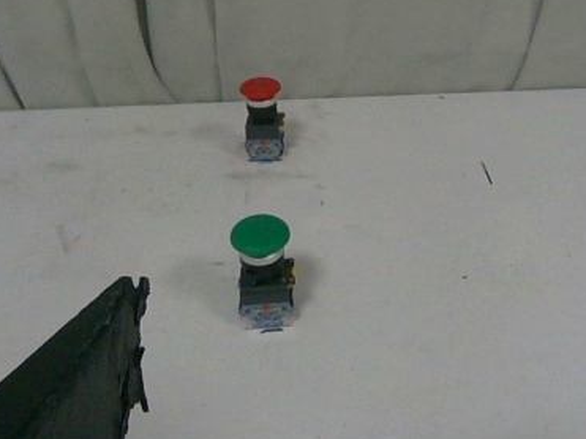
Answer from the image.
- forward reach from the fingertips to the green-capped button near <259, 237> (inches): 9.2
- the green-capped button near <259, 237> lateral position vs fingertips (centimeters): 4.8 left
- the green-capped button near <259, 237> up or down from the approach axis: down
